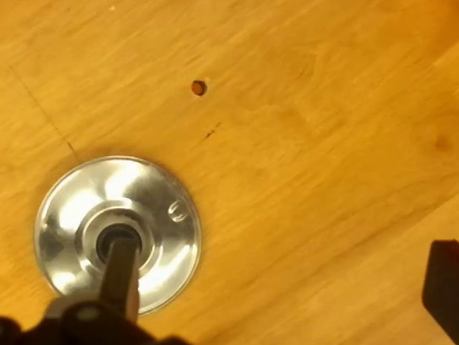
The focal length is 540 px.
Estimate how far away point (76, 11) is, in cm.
29.8
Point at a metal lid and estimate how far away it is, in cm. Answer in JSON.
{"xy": [117, 198], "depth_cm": 30.4}
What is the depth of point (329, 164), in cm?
32.3
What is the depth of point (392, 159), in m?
0.33
